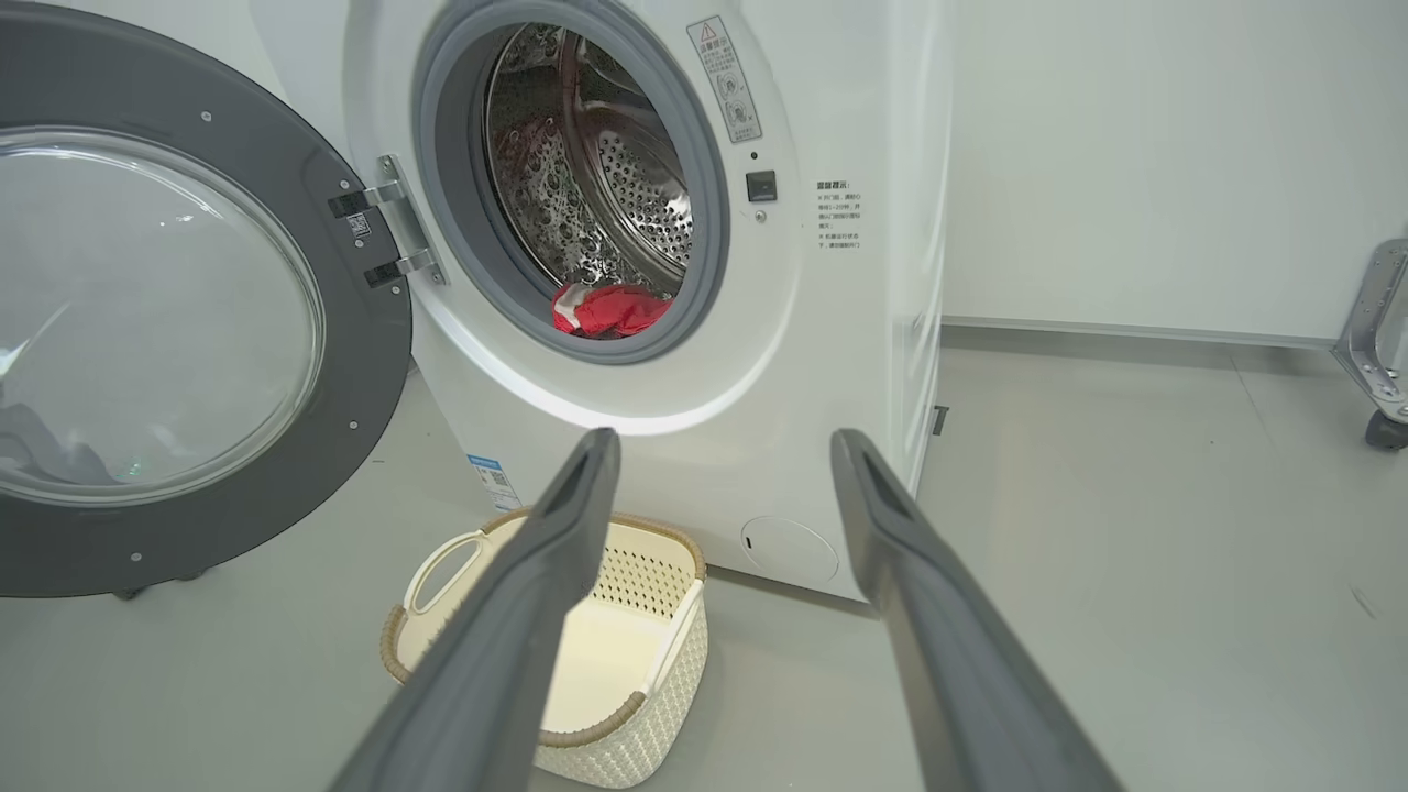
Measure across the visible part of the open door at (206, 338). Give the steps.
Actual size: about 41.7 cm
Edge pixels: (206, 54), (206, 570)
Apparent size = 570 - 54 = 516 px
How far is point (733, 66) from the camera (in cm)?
33.5
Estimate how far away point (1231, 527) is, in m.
0.58
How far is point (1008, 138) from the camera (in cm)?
75.1
